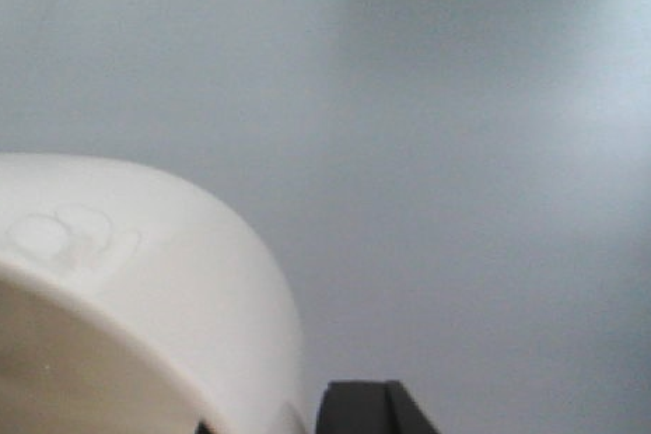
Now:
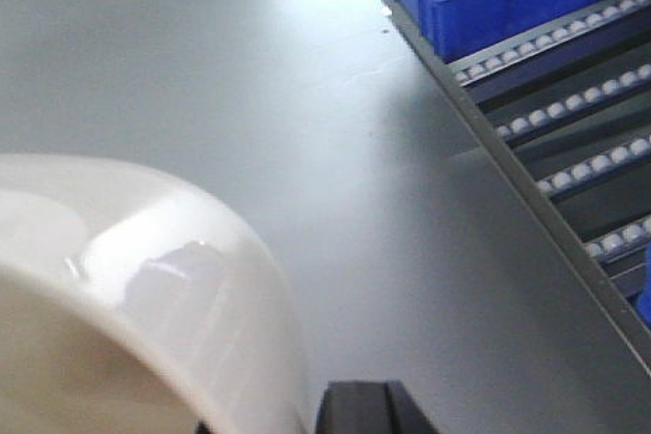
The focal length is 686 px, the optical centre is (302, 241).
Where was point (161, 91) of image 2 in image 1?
[298, 27]
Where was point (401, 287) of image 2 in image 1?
[503, 239]
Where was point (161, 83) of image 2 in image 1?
[300, 19]
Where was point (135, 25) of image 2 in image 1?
out of view
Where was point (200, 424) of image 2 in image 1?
on the gripper
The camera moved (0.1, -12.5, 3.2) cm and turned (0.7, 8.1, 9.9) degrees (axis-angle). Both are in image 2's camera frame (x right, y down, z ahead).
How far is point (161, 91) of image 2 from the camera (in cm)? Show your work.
Same point in image 1: (298, 27)
Lens distortion: small
Corrected for the turn = (298, 27) rotated by (-0.7, -8.1, -9.9) degrees = (164, 45)
Disparity in y = 45 − 91 = -46 px
Pixels from centre = 45 − 241 = -196 px
Depth = (focal length × move down − pixels from centre × move ahead) / disparity = (686 × (-12.5) − (-196) × 3.2) / (-46) = (-8575 − (-627.2)) / (-46) = -7947.8 / (-46) = 172.8 cm
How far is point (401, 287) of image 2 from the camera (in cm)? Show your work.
Same point in image 1: (503, 239)
Lens distortion: small
Corrected for the turn = (503, 239) rotated by (-0.7, -8.1, -9.9) degrees = (399, 222)
Disparity in y = 222 − 287 = -65 px
Pixels from centre = 222 − 241 = -19 px
Depth = (focal length × move down − pixels from centre × move ahead) / disparity = (686 × (-12.5) − (-19) × 3.2) / (-65) = (-8575 − (-60.8)) / (-65) = -8514.2 / (-65) = 131.0 cm
